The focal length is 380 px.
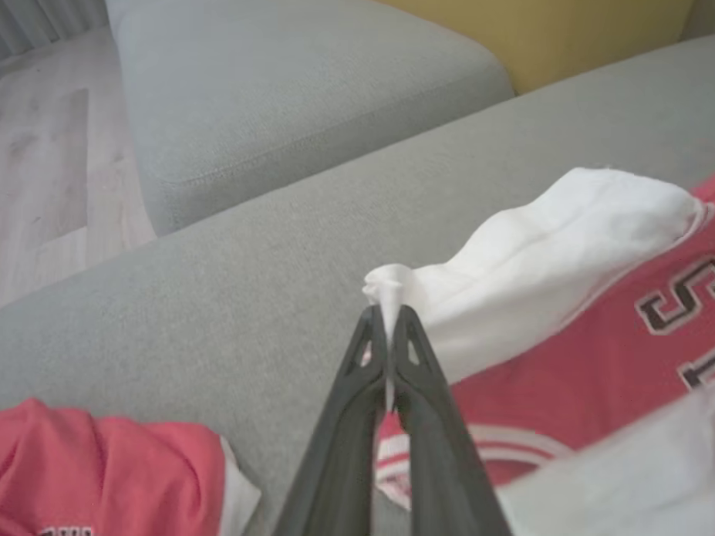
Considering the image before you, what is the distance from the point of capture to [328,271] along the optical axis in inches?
10.01

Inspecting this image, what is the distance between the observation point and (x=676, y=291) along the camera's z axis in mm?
187

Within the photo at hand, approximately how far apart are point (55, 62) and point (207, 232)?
279.4 cm

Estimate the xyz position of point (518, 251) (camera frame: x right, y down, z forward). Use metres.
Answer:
(0.053, -0.005, 0.120)

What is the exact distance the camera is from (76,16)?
8.809ft

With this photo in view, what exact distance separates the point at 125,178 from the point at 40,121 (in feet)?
2.814

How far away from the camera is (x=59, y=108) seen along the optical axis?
1.724 m

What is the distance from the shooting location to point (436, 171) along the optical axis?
1.032 ft

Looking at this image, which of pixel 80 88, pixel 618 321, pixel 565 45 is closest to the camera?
pixel 618 321

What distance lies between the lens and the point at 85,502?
15.7 cm

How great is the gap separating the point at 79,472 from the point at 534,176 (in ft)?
1.064

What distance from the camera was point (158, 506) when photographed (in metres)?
0.148

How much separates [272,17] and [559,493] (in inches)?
33.64

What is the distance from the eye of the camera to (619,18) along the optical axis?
1.678ft

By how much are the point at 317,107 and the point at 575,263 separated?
0.454 m

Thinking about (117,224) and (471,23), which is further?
(117,224)

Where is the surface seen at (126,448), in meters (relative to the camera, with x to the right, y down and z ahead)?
(-0.104, 0.082, 0.171)

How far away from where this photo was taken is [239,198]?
0.476 metres

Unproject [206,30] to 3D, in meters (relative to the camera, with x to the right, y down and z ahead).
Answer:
(-0.290, -0.458, 0.755)

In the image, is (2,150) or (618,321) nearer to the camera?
(618,321)

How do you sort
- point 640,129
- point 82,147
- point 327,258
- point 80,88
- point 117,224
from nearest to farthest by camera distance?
1. point 327,258
2. point 640,129
3. point 117,224
4. point 82,147
5. point 80,88

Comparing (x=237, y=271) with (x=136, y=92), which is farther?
(x=136, y=92)

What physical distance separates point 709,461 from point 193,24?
1.009 m
